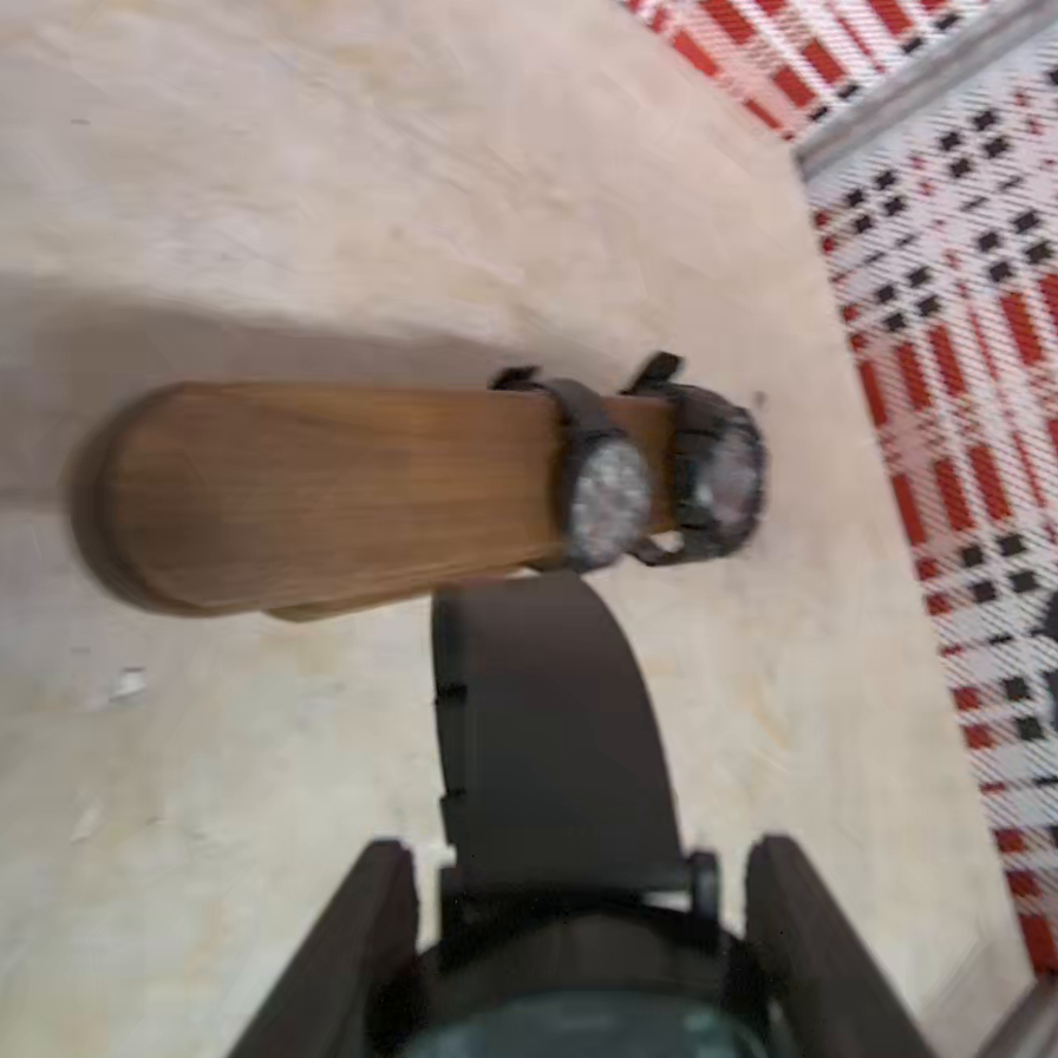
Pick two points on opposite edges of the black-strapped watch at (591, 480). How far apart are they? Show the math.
Actual span: about 6.0 cm
Edges: (550, 379), (623, 555)
Apparent span = sqrt((623 - 550)^2 + (555 - 379)^2) = 191 px
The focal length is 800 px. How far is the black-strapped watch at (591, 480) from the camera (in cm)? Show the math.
Distance from the camera = focal length * actual span / apparent span = 800 * 6.0 / 191 = 25.1 cm
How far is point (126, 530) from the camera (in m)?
0.155
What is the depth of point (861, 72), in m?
0.794
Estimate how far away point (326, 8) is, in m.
0.374
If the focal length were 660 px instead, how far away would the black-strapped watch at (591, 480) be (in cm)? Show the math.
Distance from the camera = focal length * actual span / apparent span = 660 * 6.0 / 191 = 20.7 cm
